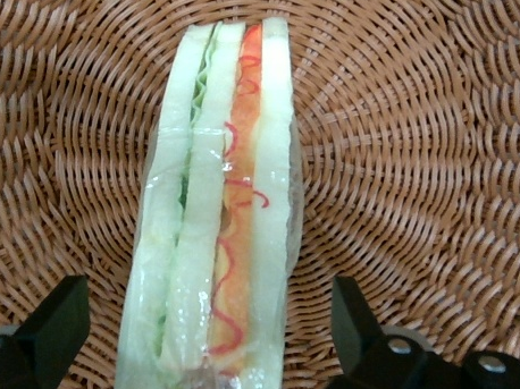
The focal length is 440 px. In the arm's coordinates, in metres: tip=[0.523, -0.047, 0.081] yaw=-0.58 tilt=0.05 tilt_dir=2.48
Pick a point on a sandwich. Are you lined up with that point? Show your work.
Sandwich: pixel (221, 230)
Spot straight below the gripper: (213, 286)
Error right in the picture ≈ 0.005 m
Error up in the picture ≈ 0.029 m
Picture right, in the arm's axes = (cos(yaw), sin(yaw)) = (cos(-0.58), sin(-0.58)) = (0.836, -0.548)
Picture up, in the arm's axes = (-sin(yaw), cos(yaw)) = (0.548, 0.836)
Move = error right × picture right + error up × picture up = 0.005 × (0.836, -0.548) + 0.029 × (0.548, 0.836) = (0.020, 0.022) m
New position = tip + move = (0.523, -0.047) + (0.020, 0.022) = (0.543, -0.025) m
Distance to move = √(0.020² + 0.022²) = 0.030 m
Lined up (within 0.02 m)? 0.030 ≥ 0.02, so no
